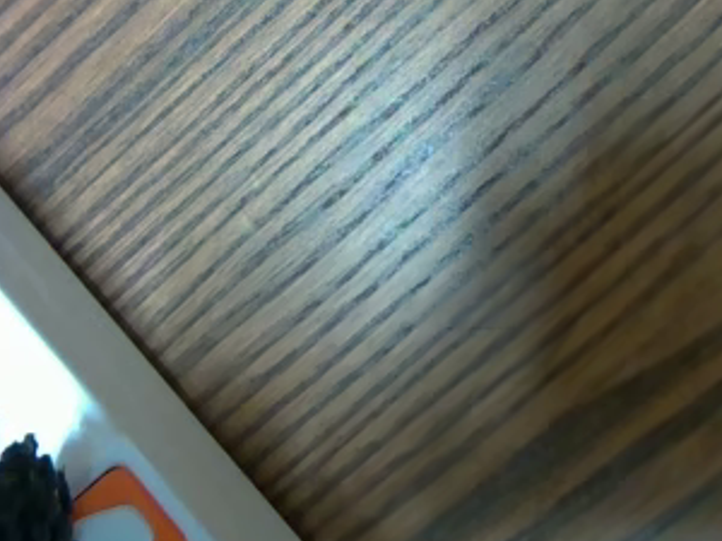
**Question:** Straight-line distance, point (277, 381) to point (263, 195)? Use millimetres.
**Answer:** 29 mm

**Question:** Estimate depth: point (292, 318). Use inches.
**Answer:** 4.9 in

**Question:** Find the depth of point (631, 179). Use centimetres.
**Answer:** 10.9 cm

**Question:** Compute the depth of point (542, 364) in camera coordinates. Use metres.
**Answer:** 0.115 m

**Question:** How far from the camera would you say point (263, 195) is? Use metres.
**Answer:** 0.124 m

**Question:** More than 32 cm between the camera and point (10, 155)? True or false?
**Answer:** False

